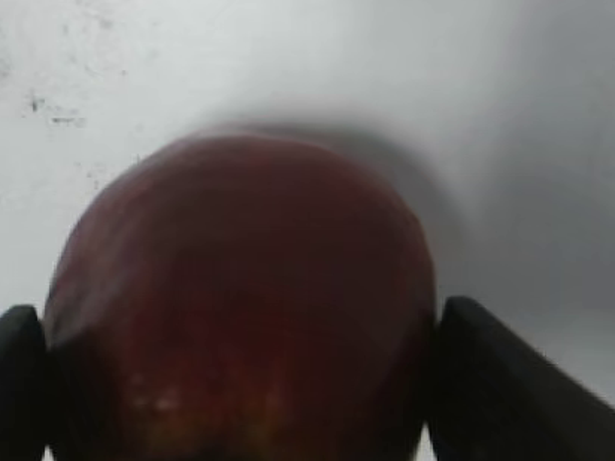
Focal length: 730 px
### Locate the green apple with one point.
Can't see any green apple

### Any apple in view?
Yes

